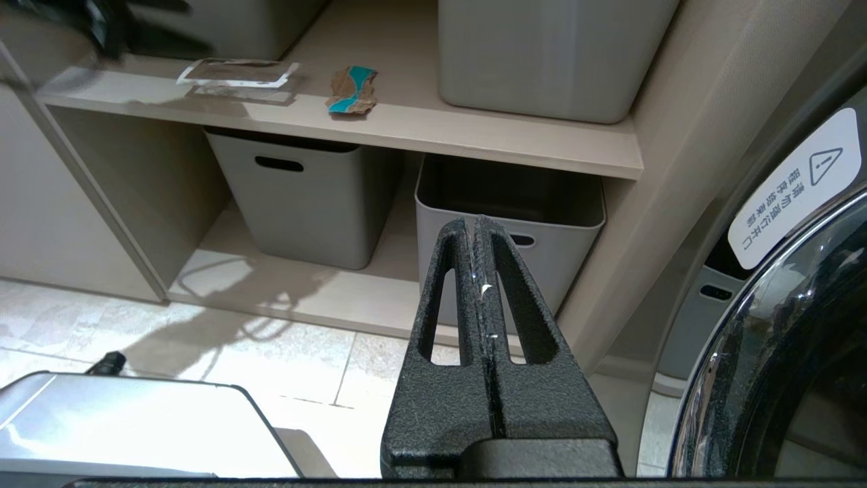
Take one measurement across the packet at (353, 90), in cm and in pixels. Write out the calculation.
True span ≈ 5.4 cm
Edges: (331, 90), (375, 91)
Span in the image = √((375 − 331)² + (91 − 90)²) = 44 px
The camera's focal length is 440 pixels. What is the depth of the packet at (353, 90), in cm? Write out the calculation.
Depth = focal length × true span / span in the image = 440 × 5.4 / 44 = 54.0 cm
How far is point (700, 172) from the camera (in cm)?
41.7
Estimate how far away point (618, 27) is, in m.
0.437
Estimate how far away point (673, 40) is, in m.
0.441
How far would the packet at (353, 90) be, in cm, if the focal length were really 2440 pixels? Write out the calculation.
Depth = focal length × true span / span in the image = 2440 × 5.4 / 44 = 299.5 cm
